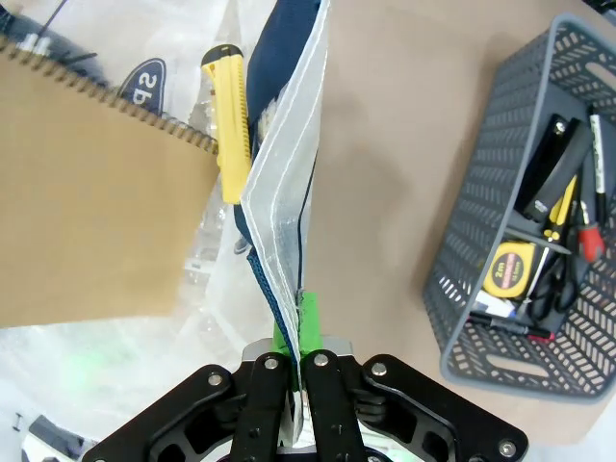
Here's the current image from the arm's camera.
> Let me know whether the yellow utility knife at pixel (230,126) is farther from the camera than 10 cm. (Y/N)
Y
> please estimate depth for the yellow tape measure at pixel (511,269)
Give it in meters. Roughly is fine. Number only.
0.35
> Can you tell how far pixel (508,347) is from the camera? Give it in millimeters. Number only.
322
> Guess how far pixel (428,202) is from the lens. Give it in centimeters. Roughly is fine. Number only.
34
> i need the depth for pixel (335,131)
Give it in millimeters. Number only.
334
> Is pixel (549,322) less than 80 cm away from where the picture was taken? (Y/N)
Y
